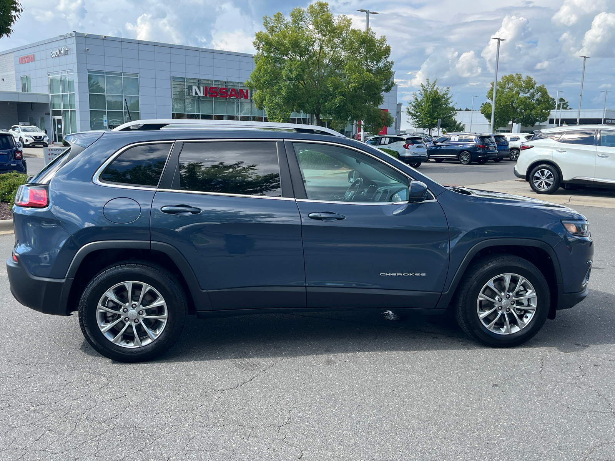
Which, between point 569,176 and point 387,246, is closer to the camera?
point 387,246

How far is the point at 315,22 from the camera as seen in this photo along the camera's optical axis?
2181 centimetres

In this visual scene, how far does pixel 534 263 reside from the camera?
4.44 metres

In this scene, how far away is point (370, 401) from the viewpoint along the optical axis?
341 centimetres

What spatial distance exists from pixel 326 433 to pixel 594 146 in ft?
42.2

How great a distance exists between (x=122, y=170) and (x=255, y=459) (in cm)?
228

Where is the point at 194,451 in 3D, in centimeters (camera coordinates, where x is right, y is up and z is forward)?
(-60, -118, 286)

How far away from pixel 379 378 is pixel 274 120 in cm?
2069

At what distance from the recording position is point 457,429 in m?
3.09

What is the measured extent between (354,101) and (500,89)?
3865cm

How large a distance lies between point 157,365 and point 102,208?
1.22 m

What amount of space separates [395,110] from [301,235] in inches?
2891

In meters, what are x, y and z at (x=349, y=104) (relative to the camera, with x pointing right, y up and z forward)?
(1.72, 5.18, 22.05)

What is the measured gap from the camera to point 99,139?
4.03 metres

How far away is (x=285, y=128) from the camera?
438cm

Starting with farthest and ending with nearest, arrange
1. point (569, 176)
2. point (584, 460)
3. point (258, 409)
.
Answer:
point (569, 176) > point (258, 409) > point (584, 460)

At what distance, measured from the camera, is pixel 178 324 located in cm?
395

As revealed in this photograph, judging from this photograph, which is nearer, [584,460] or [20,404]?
[584,460]

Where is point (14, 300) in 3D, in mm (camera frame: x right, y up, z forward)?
(-2981, -713, 5441)

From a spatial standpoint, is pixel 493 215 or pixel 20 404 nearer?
pixel 20 404

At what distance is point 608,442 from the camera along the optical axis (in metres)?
2.97

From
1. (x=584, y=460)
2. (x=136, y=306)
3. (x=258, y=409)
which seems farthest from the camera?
(x=136, y=306)

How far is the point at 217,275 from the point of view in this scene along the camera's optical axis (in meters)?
3.94
